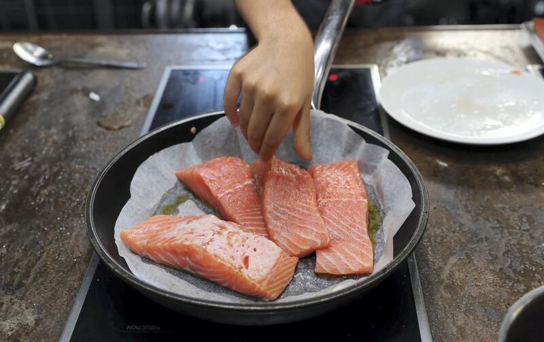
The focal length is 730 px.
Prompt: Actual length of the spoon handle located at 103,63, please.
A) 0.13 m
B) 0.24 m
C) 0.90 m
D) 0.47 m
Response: A

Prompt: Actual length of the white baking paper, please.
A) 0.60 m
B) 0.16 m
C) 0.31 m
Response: C

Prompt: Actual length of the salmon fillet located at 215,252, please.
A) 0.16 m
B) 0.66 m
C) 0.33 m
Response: A

